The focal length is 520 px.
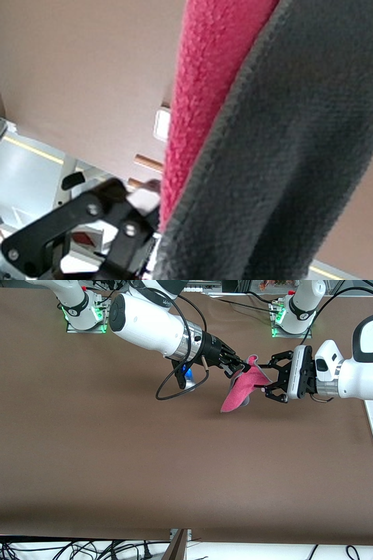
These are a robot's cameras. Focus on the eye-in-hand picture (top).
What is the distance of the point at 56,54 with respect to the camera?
92.3 cm

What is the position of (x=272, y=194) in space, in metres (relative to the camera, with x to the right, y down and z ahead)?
(0.026, 0.016, 0.156)

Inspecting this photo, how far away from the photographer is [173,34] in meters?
0.755

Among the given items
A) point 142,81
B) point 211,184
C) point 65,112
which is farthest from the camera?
point 65,112

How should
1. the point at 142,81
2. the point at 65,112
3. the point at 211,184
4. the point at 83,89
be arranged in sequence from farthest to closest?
the point at 65,112, the point at 83,89, the point at 142,81, the point at 211,184

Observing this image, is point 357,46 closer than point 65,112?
Yes

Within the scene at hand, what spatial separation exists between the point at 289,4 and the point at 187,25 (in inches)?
1.27

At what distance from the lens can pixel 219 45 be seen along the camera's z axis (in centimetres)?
15.6

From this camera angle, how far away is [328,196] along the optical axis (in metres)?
0.164

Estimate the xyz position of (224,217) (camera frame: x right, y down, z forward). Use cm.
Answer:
(1.1, 2.2, 15.0)

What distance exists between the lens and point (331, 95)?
0.161m

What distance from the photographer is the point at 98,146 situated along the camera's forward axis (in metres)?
1.176

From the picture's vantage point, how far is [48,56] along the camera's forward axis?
93.7 cm

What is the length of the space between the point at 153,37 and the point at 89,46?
13.5 cm

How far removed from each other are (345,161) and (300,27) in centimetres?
4.5

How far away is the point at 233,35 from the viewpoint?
0.513 ft

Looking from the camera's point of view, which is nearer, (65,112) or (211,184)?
(211,184)

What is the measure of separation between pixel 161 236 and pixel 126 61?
2.389 ft

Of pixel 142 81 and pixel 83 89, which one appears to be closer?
pixel 142 81

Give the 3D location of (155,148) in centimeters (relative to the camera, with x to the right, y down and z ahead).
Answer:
(-6.0, 1.7, 107.5)

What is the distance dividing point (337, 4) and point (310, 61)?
2.1cm

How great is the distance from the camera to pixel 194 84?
0.157 m
